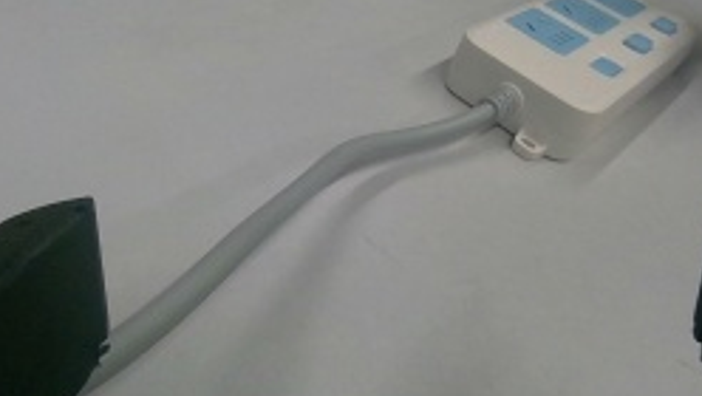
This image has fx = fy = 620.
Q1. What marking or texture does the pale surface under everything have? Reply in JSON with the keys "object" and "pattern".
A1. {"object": "pale surface", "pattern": "mostly plain, with soft shadows"}

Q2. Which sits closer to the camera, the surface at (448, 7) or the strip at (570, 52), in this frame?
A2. strip at (570, 52)

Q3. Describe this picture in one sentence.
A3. A white power strip with blue sockets lies on a pale grey surface, with its thick grey cable running down to the lower left, where a dark gripper finger shows at the edge.

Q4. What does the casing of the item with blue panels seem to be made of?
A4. It seems to be made of hard plastic.

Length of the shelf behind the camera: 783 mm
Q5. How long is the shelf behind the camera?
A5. 783 mm

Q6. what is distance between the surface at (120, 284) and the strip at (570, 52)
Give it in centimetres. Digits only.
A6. 22.1

